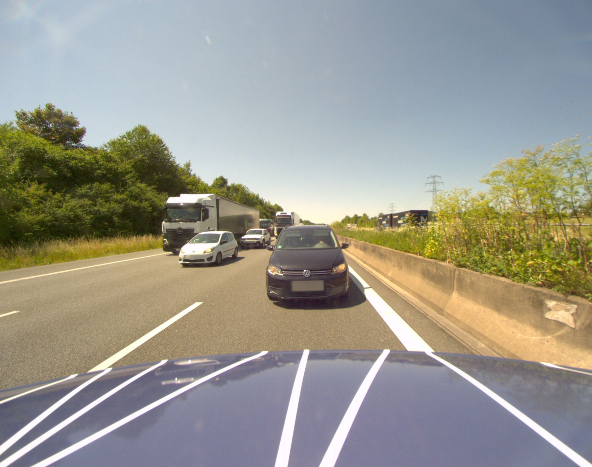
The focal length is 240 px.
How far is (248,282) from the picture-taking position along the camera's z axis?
297 inches

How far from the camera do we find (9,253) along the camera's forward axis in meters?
12.0

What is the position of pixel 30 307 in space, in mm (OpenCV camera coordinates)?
(-6058, 1690, 5754)

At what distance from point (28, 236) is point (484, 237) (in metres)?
21.6

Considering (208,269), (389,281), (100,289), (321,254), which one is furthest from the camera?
(208,269)

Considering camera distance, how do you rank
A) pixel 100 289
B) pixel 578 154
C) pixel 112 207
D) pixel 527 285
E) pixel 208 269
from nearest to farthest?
pixel 578 154, pixel 527 285, pixel 100 289, pixel 208 269, pixel 112 207

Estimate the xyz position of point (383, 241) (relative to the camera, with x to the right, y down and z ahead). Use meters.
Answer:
(3.42, 0.30, 9.09)

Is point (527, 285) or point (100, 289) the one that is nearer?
point (527, 285)

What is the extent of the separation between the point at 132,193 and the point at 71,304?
21843 millimetres

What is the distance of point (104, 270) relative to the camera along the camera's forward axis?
1058 cm

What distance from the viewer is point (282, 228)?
32996 mm

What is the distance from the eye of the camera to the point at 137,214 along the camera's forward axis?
78.6 feet

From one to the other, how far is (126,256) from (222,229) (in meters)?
6.07

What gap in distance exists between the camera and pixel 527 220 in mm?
3069

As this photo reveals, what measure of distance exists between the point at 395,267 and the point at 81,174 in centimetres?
2772

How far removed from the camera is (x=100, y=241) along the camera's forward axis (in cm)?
1927

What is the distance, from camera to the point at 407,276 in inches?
230

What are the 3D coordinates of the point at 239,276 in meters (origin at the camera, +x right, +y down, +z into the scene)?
(-1.98, 1.52, 8.47)

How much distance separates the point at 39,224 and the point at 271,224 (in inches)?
1089

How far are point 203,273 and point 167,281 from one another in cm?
156

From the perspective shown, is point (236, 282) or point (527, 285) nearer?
point (527, 285)

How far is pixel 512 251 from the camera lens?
3315 millimetres

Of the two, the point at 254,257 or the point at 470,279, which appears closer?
the point at 470,279
